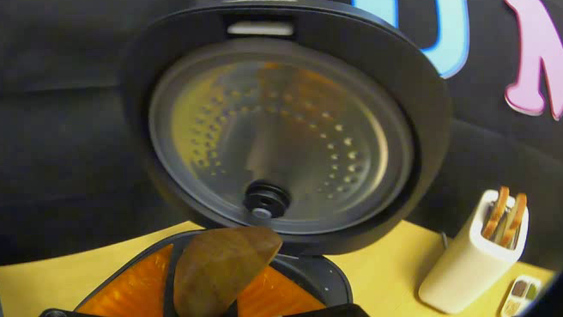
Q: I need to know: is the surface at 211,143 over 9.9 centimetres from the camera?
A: Yes
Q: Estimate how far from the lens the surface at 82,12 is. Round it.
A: 59 centimetres
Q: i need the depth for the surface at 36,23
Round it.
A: 49 centimetres
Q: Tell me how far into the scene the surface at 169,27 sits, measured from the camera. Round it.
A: 12 centimetres
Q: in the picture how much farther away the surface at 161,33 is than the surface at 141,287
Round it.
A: 4 centimetres
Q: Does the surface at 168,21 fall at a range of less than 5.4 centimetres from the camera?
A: No
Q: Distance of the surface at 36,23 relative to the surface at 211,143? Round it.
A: 87 centimetres
